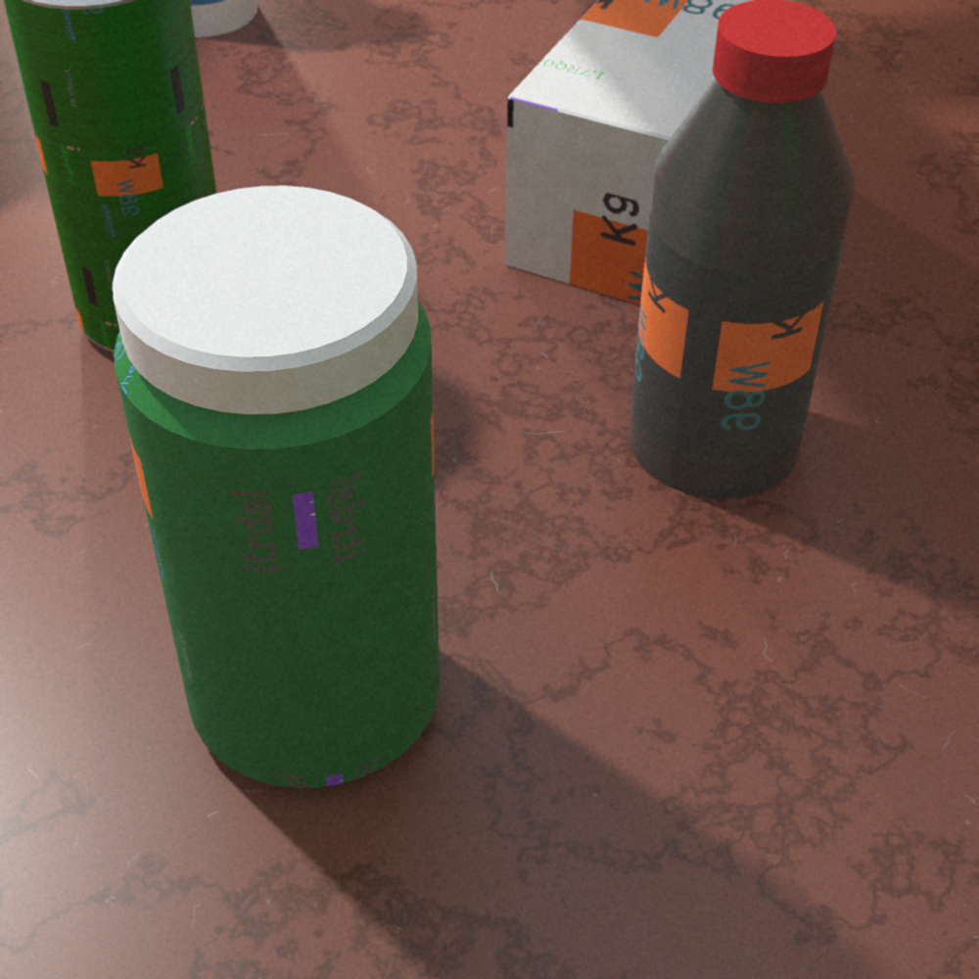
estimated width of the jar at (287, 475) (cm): 7
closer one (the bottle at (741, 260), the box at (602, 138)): bottle
